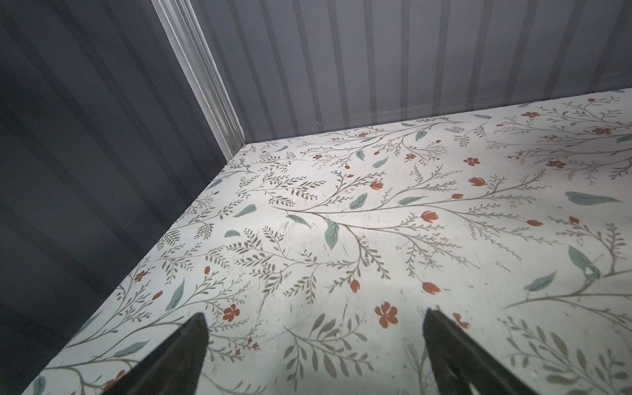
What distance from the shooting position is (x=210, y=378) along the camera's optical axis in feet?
0.51

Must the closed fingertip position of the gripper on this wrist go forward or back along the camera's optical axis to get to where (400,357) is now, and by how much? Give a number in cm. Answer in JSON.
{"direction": "forward", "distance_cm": 4.5}

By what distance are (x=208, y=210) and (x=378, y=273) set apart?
25.1 centimetres

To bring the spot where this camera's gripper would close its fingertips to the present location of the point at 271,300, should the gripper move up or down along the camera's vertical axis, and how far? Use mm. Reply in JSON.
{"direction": "down", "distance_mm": 31}

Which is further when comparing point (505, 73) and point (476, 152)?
point (505, 73)

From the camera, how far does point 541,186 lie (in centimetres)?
21.7

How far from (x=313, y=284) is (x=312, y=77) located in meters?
0.37

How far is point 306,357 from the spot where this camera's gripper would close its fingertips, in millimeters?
77

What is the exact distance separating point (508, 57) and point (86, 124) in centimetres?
61.2

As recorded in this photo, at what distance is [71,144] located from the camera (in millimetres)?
260

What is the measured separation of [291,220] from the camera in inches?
10.33

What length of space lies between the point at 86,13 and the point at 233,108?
244 millimetres

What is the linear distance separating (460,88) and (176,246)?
0.51m

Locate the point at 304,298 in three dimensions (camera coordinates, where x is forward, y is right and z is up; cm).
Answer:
(18.5, -1.0, -7.8)

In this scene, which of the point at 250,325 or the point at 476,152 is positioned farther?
the point at 476,152

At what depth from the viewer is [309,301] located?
182 mm

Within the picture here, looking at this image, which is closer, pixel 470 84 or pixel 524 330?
pixel 524 330

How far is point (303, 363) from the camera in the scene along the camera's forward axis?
14.9 centimetres

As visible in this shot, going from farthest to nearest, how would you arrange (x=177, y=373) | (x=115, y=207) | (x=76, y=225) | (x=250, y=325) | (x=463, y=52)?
(x=463, y=52), (x=115, y=207), (x=76, y=225), (x=250, y=325), (x=177, y=373)

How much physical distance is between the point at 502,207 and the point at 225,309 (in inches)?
10.57

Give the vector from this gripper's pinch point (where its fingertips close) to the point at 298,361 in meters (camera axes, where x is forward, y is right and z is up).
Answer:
(0.057, -0.011, -0.053)

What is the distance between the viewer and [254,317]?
7.16 inches

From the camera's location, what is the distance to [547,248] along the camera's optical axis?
0.560 ft

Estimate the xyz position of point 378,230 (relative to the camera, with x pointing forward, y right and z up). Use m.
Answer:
(0.222, 0.062, -0.031)

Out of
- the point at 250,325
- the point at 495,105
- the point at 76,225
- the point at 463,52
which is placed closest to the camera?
the point at 250,325

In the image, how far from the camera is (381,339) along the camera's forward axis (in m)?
0.15

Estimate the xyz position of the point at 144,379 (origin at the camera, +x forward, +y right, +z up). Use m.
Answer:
(0.061, -0.048, -0.047)
